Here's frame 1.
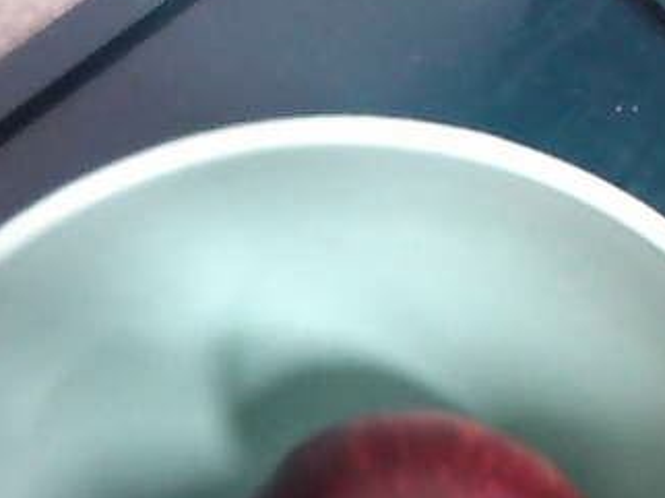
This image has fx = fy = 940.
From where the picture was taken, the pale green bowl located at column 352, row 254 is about 0.14m away.
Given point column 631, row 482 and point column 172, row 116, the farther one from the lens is point column 172, row 116.
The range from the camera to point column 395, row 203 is 0.13m.
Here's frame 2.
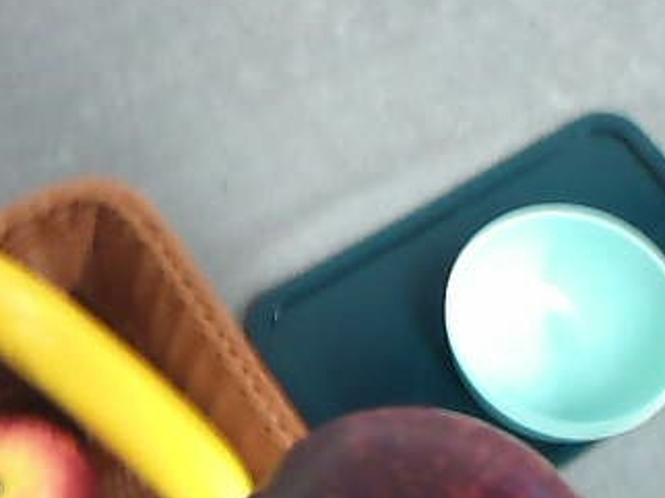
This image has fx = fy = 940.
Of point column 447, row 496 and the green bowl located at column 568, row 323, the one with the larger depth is the green bowl located at column 568, row 323.
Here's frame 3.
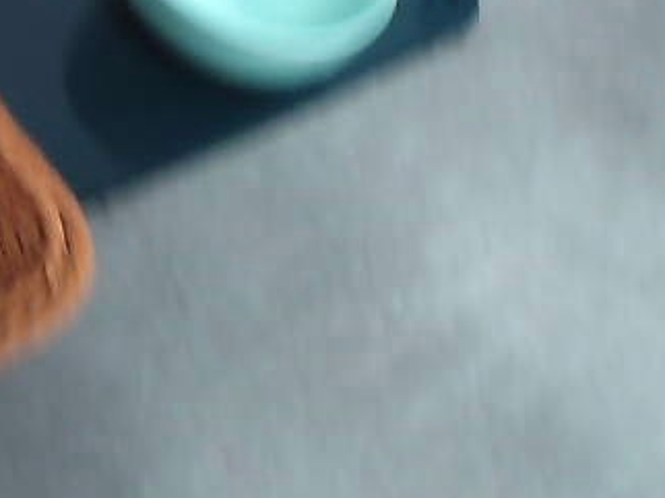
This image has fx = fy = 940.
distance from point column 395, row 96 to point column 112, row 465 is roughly 0.23m
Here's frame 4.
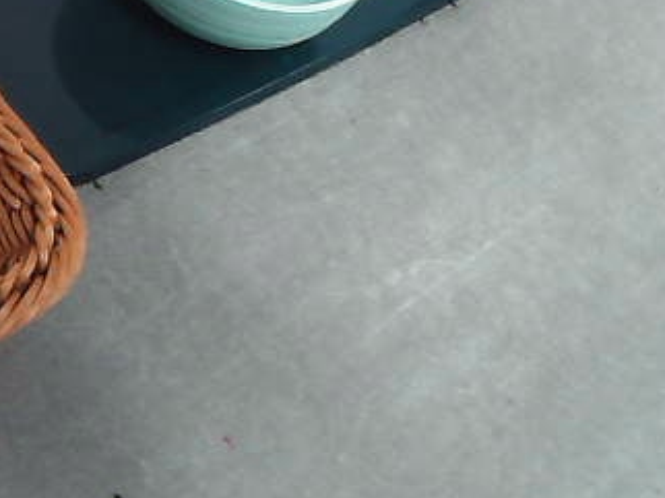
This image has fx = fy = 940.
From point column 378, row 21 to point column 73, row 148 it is 0.17m.
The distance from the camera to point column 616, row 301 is 0.44m.
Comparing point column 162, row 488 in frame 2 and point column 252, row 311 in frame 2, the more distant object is point column 252, row 311 in frame 2.
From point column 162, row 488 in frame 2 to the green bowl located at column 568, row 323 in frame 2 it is 0.23m.
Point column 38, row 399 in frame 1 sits 0.13m from the camera.
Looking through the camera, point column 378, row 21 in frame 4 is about 0.46m away.
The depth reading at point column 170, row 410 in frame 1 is 0.15m.
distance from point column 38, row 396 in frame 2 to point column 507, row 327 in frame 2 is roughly 0.24m
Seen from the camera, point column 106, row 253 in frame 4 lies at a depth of 0.36m.
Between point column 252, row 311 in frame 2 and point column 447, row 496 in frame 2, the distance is 0.40m.
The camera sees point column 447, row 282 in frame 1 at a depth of 0.14m.
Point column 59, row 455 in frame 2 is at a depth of 0.39m.
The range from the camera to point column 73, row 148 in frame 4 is 0.37m.
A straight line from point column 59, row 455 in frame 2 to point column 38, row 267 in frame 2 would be 0.11m long.
